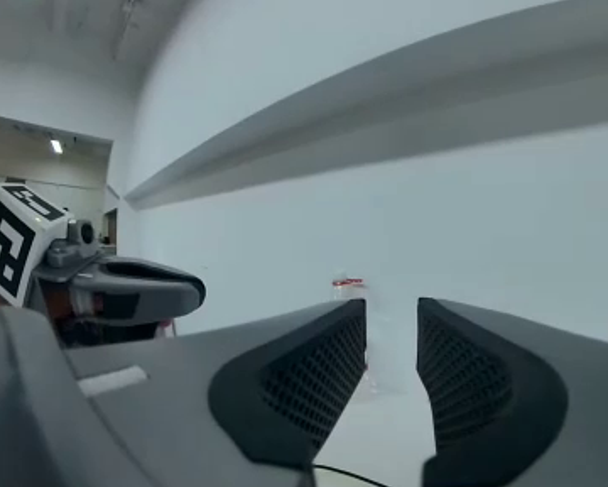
> Of the point at (x=590, y=115) and the point at (x=387, y=359), which has the smaller depth?
(A) the point at (x=387, y=359)
(B) the point at (x=590, y=115)
(B)
> Is the point at (x=369, y=139) further back in the scene than the point at (x=461, y=39)?
(A) No
(B) Yes
(B)
> Which one's further back, the point at (x=217, y=0) or the point at (x=333, y=264)?
(A) the point at (x=217, y=0)
(B) the point at (x=333, y=264)
(A)
> Quick one: depth of the point at (x=198, y=246)?
(A) 0.629 m
(B) 1.323 m
(B)
> Could you tell me how far apart the point at (x=590, y=115) and the point at (x=461, y=39) really are?
(A) 0.365 m
(B) 0.243 m
(B)
